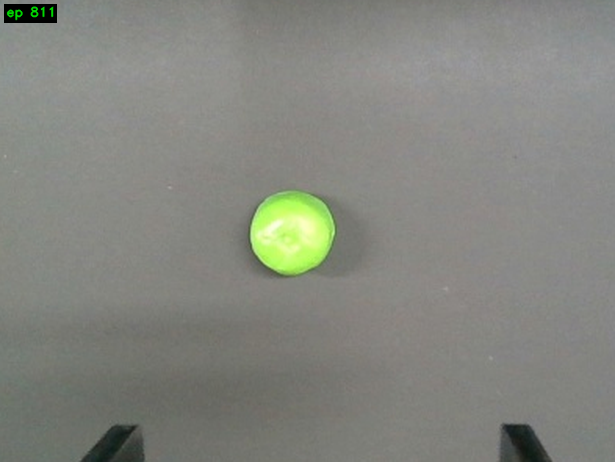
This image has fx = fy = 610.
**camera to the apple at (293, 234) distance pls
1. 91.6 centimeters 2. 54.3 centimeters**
2

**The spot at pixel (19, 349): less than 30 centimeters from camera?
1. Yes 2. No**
2

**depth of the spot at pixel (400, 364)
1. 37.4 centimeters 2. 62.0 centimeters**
2

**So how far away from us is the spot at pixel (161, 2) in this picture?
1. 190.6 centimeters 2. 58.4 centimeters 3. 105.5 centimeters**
2

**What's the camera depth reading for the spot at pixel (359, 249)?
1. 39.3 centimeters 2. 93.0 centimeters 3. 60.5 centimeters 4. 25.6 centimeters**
3

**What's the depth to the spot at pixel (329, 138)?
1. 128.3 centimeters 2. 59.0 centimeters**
2

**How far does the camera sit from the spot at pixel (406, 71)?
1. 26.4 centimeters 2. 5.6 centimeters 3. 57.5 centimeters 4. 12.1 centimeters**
3

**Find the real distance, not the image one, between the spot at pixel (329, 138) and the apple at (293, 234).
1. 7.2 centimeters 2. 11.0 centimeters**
2

